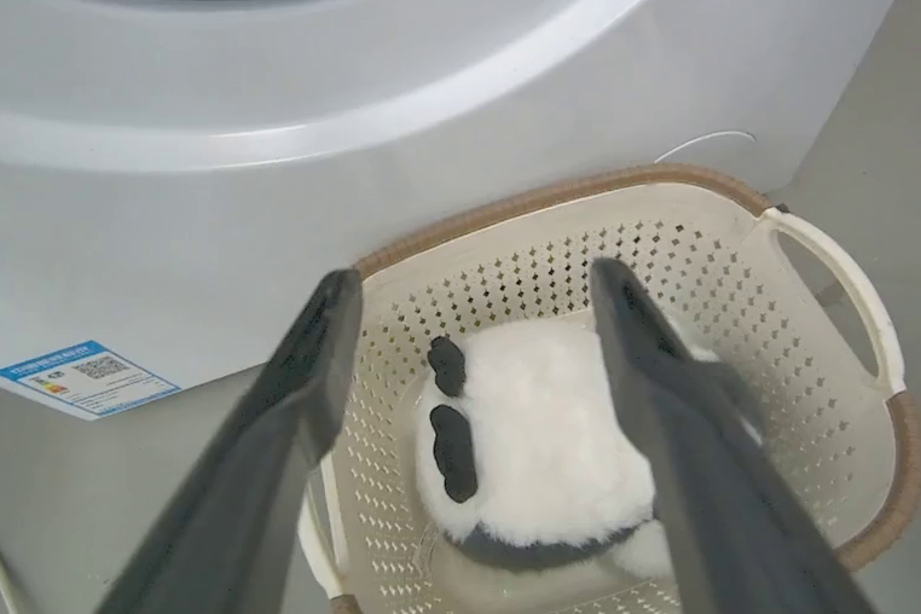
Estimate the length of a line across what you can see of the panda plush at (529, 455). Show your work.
True size ~ 13.9 cm
Opposite edges: (502, 324), (552, 566)
Size in pixels = sqrt((552 - 502)**2 + (566 - 324)**2) = 247 px
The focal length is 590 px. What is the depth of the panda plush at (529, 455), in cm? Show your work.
Distance from the camera = focal length * true size / size in pixels = 590 * 13.9 / 247 = 33.2 cm
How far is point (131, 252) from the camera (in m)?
0.318
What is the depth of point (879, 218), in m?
0.505
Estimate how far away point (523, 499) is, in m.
0.313
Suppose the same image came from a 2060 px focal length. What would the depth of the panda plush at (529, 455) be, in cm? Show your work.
Distance from the camera = focal length * true size / size in pixels = 2060 * 13.9 / 247 = 115.9 cm
